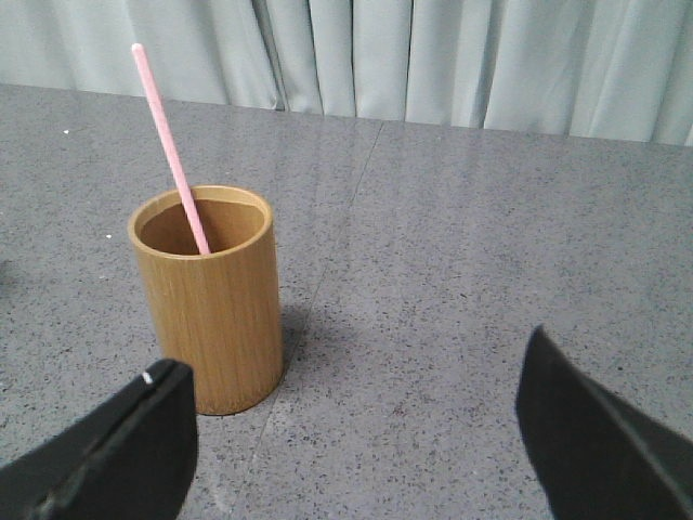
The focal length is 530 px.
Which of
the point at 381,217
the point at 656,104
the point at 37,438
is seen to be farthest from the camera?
the point at 656,104

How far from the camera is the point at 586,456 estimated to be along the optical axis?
8.7cm

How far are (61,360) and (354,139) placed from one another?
1.472ft

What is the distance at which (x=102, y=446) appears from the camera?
8.0 centimetres

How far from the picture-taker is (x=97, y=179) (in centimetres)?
61.5

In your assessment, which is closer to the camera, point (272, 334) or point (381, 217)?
point (272, 334)

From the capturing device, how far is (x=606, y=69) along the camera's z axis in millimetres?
671

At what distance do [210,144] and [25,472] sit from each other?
65.2 centimetres

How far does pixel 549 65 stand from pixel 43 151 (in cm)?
64.7

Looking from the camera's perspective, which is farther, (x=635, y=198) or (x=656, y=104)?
(x=656, y=104)

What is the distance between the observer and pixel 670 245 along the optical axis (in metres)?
0.52

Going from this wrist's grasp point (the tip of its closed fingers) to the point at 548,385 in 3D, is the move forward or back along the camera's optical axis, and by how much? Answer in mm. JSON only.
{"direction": "back", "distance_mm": 18}

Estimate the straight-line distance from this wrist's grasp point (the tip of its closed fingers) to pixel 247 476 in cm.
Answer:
23.8

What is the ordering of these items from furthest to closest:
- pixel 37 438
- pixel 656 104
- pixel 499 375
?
pixel 656 104
pixel 499 375
pixel 37 438

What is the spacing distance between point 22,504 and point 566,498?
0.08m

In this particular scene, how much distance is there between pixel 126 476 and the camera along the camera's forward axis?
0.09m

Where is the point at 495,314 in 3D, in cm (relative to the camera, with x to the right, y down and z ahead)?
(12.5, 5.5, 43.7)

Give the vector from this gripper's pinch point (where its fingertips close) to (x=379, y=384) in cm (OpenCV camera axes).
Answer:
(2.3, 6.5, 26.2)

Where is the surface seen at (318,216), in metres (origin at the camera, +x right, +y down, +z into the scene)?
(-0.025, -0.033, 0.558)

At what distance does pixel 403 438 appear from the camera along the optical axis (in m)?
0.34

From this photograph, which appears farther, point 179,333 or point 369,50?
point 369,50

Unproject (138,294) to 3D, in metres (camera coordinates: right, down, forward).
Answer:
(-0.174, 0.039, 0.454)

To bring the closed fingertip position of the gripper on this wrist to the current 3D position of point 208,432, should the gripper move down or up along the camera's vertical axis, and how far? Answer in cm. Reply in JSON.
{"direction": "down", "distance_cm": 8.7}

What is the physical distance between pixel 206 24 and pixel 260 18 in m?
0.09

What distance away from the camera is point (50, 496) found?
6.7cm

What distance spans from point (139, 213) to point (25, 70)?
69.8cm

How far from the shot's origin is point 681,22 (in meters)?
0.62
